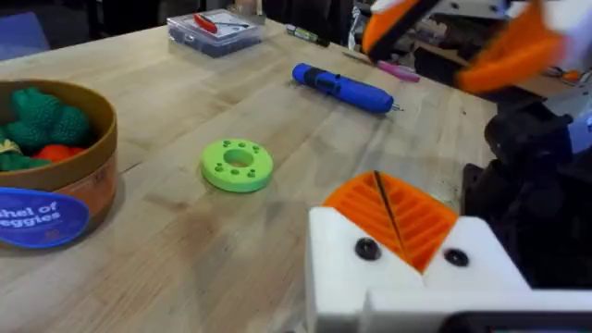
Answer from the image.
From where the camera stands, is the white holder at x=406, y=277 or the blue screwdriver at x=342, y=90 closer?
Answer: The white holder.
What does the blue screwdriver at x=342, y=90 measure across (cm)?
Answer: Approx. 4.6 cm.
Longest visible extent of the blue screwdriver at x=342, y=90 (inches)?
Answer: Approx. 8.2 in.
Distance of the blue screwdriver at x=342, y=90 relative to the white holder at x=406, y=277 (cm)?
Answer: Approx. 58.1 cm.
